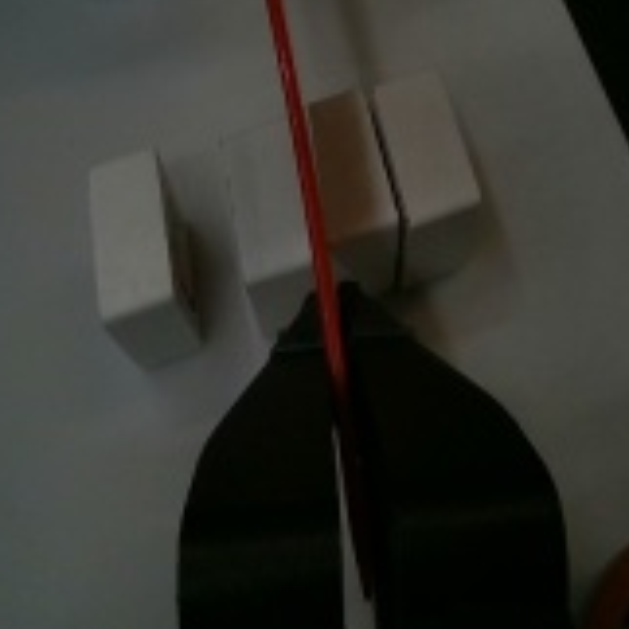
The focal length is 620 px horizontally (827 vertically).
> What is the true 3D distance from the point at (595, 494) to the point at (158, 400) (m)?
0.128
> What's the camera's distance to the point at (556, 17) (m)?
0.209
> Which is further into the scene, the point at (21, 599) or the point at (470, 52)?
point at (470, 52)
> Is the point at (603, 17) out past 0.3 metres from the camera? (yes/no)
No.
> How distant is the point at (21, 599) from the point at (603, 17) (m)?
0.233
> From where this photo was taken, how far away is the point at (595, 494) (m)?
0.173
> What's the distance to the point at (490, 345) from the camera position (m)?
0.184
